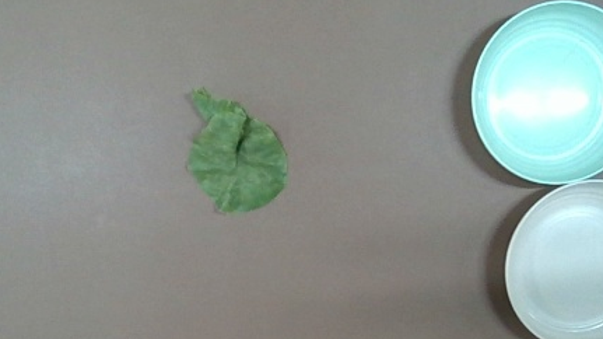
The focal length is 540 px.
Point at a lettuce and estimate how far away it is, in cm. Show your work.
Pixel: (237, 161)
Edge pixels: (234, 211), (241, 105)
Span in the image = √((241 − 234)² + (211 − 105)²) = 106 px
True span ≈ 11.8 cm
Distance = focal length × true span ÷ span in the image = 540 × 11.8 ÷ 106 = 60.1 cm
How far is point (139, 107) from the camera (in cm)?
60.5
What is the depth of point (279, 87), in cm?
60.8
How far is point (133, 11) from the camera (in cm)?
59.4
